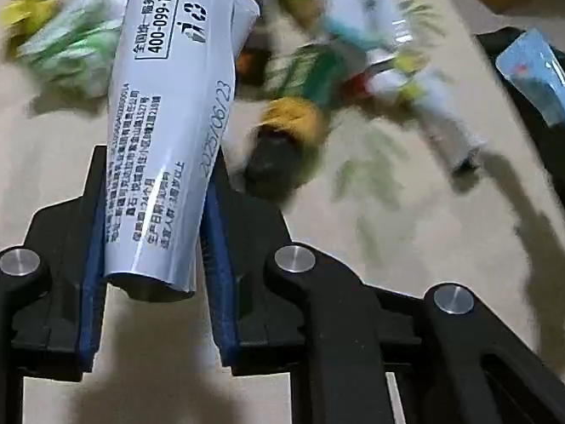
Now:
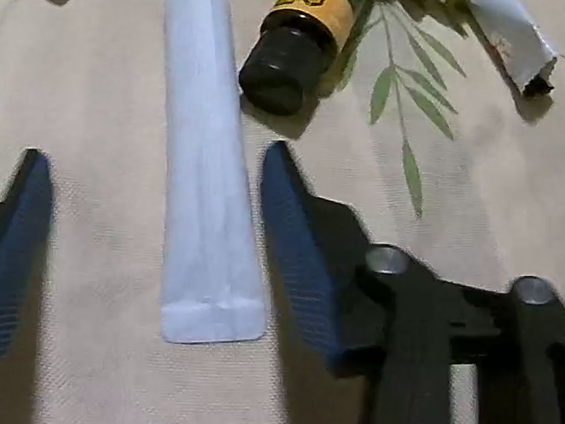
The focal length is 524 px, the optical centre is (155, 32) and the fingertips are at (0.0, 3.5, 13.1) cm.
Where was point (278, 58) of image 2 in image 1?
[268, 161]
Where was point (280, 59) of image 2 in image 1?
[269, 161]
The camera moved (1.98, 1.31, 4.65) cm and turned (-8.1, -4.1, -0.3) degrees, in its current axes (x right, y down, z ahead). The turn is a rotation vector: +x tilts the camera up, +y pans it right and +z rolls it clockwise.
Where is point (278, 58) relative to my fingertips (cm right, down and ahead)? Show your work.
Same point in image 1: (268, 161)
Lens distortion: too large to triangulate
Depth by eye ≈ 12.8 cm
Right of the camera = (x - centre x) * depth / focal length = (278 - 155) * 12.8 / 524 = 3.0 cm
Down from the camera = (y - centre y) * depth / focal length = (58 - 32) * 12.8 / 524 = 0.6 cm
From the fingertips = (right, down, depth) - fingertips = (3.0, 0.6, 12.8) - (0.0, 3.5, 13.1) = (3.0, -2.9, -0.3) cm
Would the fingertips close on that exact spot? no
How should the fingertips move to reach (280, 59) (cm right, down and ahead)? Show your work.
Same point in image 1: (269, 161)
Lens distortion: too large to triangulate
Depth by eye ≈ 12.8 cm
Right of the camera = (x - centre x) * depth / focal length = (280 - 155) * 12.8 / 524 = 3.1 cm
Down from the camera = (y - centre y) * depth / focal length = (59 - 32) * 12.8 / 524 = 0.7 cm
From the fingertips = (right, down, depth) - fingertips = (3.1, 0.7, 12.8) - (0.0, 3.5, 13.1) = (3.1, -2.8, -0.3) cm
Would the fingertips close on that exact spot? no
